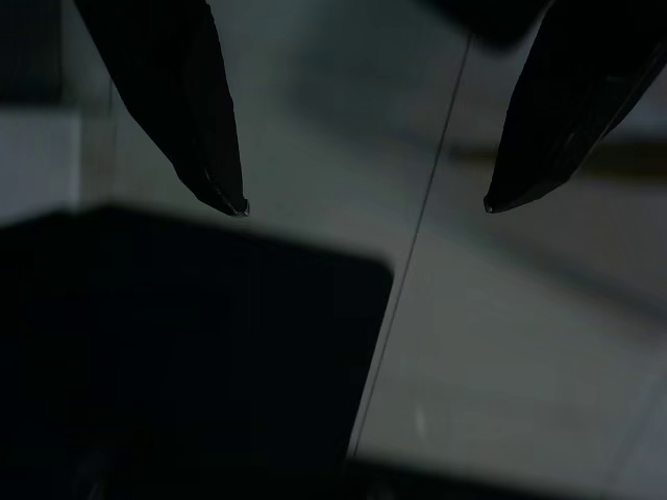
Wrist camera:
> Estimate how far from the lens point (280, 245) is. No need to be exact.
77 centimeters
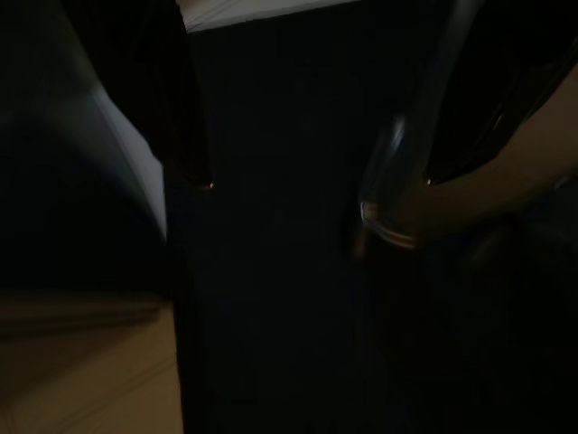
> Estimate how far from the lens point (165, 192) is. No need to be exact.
71 centimeters
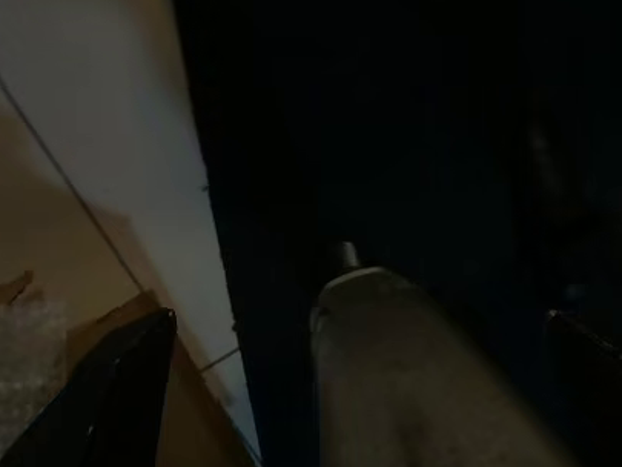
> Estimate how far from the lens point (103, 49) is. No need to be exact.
59 centimeters
